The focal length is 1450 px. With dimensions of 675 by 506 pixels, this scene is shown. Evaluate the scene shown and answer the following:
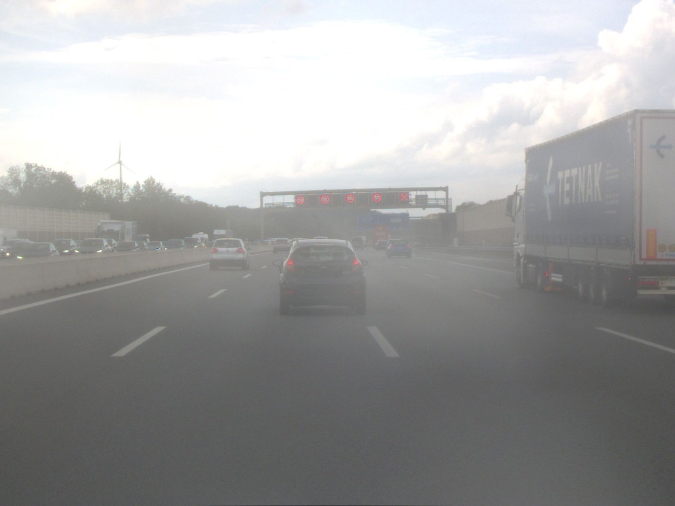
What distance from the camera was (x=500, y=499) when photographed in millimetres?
8478

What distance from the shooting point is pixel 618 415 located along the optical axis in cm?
1233

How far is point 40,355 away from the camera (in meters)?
18.1

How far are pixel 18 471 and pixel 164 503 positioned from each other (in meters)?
1.62

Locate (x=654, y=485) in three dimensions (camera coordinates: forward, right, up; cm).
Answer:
(885, 193, -141)

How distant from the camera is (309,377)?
15.7 m

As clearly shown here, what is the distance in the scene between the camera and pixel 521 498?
27.7 feet

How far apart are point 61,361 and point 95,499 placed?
938 centimetres

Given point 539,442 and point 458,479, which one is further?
point 539,442

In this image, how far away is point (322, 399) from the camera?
1352 centimetres

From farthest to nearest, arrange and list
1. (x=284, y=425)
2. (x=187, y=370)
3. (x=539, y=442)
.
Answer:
1. (x=187, y=370)
2. (x=284, y=425)
3. (x=539, y=442)

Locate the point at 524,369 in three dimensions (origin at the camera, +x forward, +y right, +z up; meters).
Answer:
(16.53, 2.13, -1.31)

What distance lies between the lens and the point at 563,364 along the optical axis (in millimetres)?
17199

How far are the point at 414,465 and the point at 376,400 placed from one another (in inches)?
147

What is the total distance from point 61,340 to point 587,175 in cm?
1712

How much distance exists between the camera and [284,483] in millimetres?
8897

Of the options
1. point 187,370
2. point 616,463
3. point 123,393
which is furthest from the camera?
point 187,370

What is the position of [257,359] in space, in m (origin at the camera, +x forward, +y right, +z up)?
(17.82, -0.99, -1.30)

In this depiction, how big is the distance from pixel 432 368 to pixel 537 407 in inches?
149

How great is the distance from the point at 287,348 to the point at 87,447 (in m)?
9.02

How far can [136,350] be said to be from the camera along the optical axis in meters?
19.1

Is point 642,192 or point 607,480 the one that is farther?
point 642,192

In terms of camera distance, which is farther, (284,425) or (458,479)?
(284,425)
